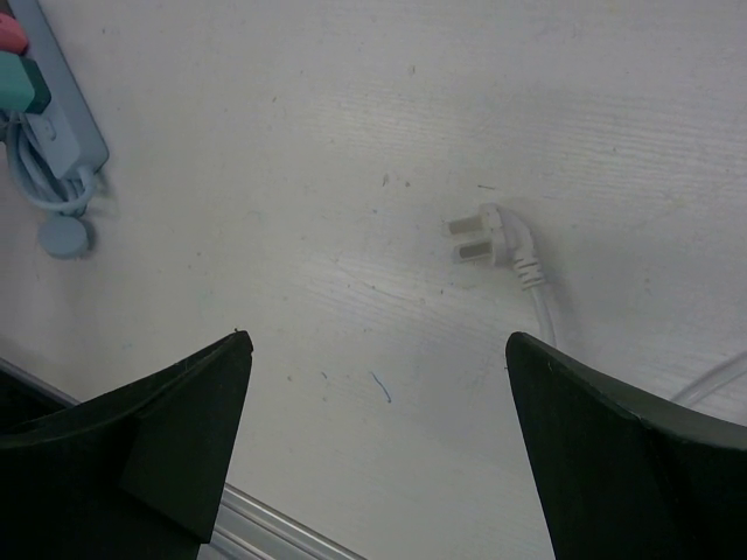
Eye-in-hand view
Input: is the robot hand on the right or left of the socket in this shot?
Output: Right.
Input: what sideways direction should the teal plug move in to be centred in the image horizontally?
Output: Right.
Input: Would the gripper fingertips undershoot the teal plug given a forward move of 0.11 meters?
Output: Yes.
